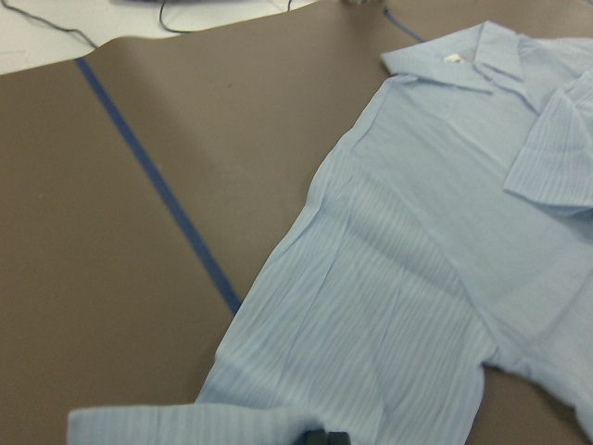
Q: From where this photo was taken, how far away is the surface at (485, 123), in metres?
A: 0.501
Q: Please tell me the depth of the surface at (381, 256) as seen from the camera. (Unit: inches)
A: 14.1
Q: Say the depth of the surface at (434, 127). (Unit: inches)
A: 19.0
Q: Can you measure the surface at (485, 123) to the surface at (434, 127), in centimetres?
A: 6.8
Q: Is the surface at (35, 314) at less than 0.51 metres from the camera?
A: Yes
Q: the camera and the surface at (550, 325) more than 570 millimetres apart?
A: No
